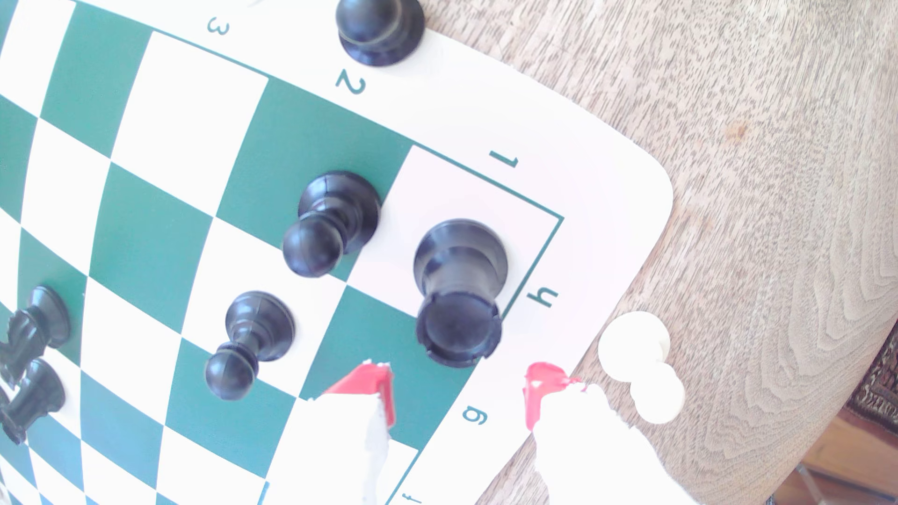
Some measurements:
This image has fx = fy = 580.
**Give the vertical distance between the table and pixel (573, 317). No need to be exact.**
about 0 millimetres

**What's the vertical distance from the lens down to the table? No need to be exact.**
about 126 millimetres

